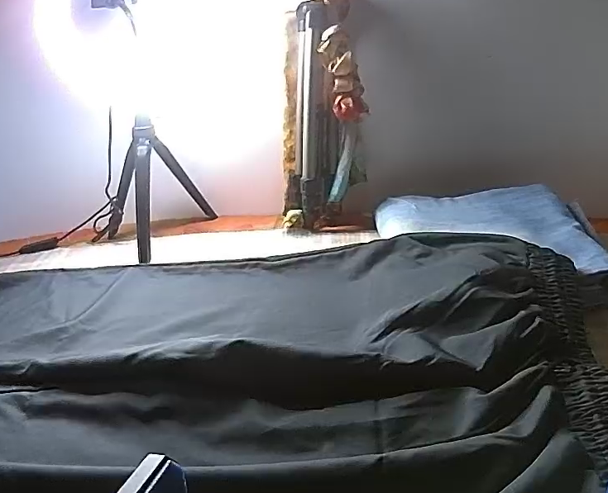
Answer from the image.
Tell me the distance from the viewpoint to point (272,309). Around 48cm.
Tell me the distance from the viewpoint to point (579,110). Around 69cm.
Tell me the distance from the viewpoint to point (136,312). Around 49cm.
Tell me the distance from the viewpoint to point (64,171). Around 73cm.
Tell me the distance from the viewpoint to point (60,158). Around 73cm.
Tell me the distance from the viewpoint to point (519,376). Around 32cm.
